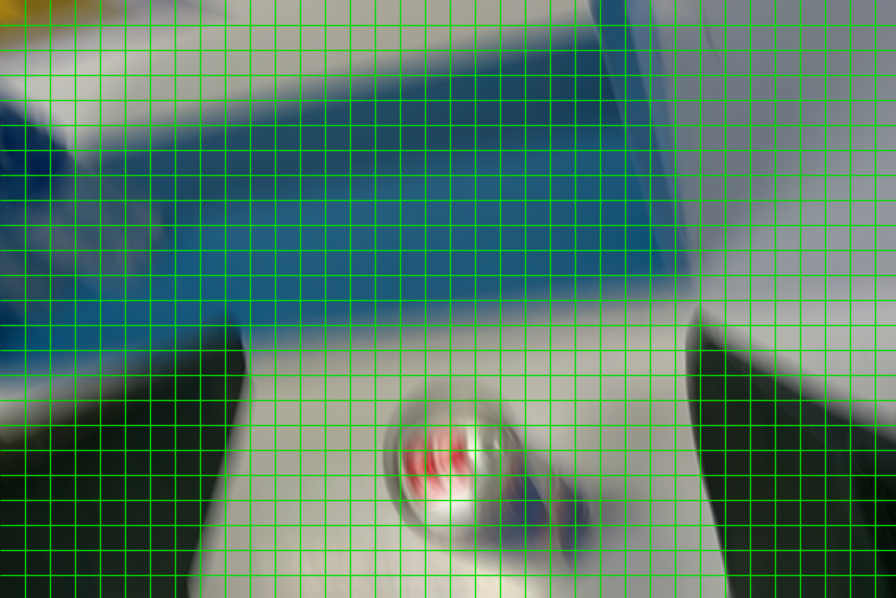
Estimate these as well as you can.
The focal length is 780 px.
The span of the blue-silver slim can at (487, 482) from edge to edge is 4.8cm.
